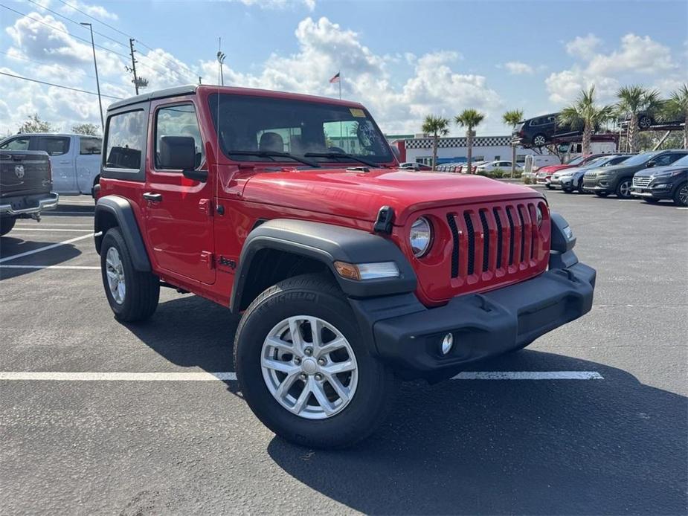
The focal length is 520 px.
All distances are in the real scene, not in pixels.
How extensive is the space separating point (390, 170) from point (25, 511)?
286cm

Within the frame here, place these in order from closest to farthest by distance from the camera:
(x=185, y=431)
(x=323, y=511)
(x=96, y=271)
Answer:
(x=323, y=511), (x=185, y=431), (x=96, y=271)

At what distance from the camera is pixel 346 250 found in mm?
2502

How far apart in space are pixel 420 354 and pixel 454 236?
0.69 m

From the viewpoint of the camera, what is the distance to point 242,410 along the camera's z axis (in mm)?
3299

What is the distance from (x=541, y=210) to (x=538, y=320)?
34.5 inches

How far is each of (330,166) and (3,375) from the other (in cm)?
288

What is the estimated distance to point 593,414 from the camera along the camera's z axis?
3.21 meters

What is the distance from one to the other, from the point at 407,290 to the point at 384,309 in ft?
0.51

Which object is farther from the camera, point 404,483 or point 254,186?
point 254,186

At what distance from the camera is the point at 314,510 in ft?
7.82

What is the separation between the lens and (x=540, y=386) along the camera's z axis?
3613 millimetres

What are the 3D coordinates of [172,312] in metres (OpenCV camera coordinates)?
(-1.76, 0.56, 5.39)

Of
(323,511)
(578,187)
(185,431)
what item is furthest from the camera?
(578,187)

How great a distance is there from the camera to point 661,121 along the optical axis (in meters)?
32.9

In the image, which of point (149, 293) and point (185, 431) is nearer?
point (185, 431)

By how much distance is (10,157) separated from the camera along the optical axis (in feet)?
28.2

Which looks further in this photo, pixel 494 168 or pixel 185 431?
pixel 494 168

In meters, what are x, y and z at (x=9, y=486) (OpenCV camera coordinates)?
(-1.62, 1.11, 2.55)

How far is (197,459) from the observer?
2760mm

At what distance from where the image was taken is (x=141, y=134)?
14.6 ft

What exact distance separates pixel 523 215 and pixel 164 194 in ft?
8.61

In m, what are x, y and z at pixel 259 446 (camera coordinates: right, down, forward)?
(-0.46, 1.04, 2.90)
